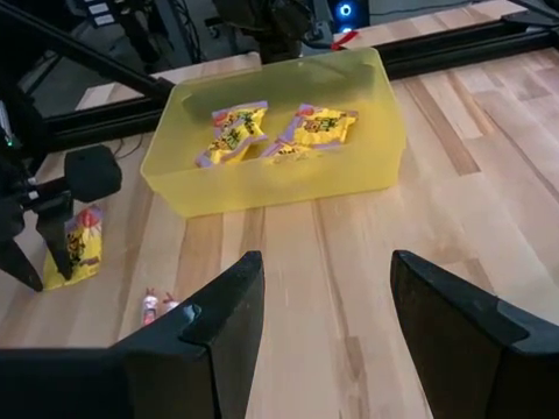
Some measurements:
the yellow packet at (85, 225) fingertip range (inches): 14.9
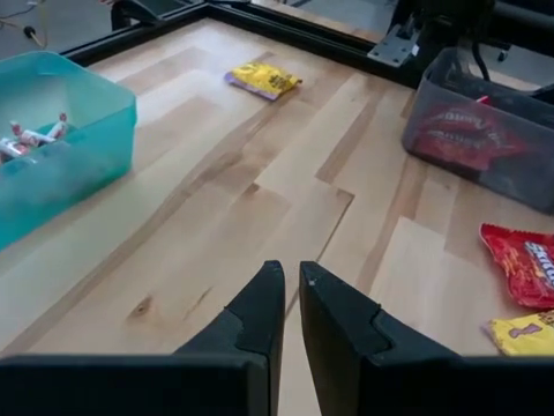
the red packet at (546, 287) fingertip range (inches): 11.3
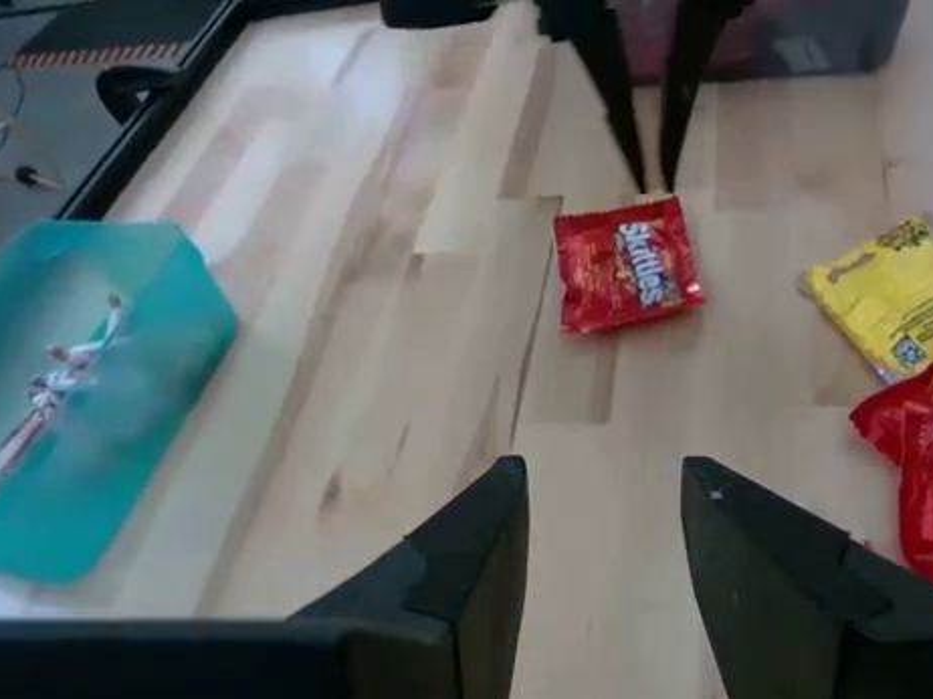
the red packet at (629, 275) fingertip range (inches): 9.1
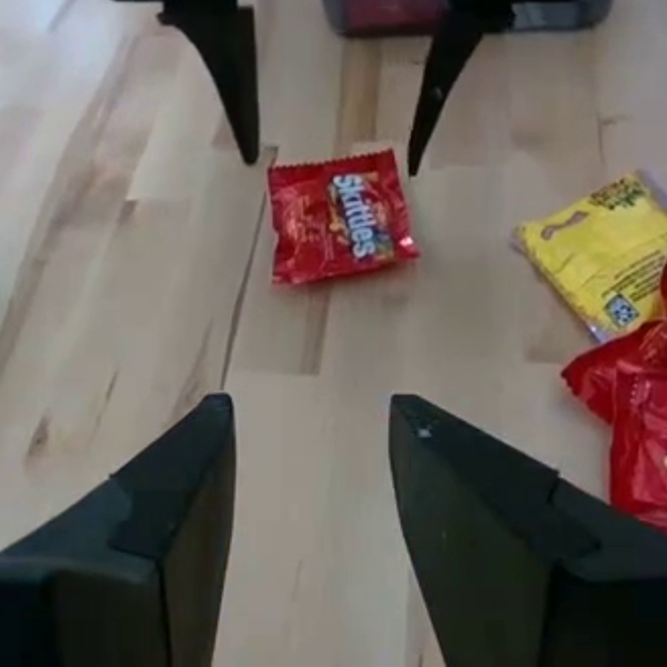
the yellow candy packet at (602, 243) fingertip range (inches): 9.3
